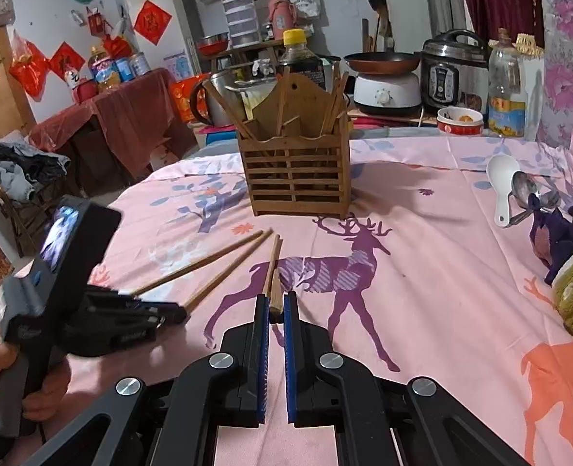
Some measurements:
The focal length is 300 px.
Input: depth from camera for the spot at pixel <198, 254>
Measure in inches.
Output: 15.0
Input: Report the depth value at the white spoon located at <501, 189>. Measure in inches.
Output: 15.3
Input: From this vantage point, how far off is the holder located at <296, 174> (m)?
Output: 0.400
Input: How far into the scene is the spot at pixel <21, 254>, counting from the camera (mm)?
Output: 1553
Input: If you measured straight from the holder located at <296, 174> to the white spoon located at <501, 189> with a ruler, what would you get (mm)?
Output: 335
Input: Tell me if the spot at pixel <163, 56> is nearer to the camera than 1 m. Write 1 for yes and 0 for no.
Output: 0
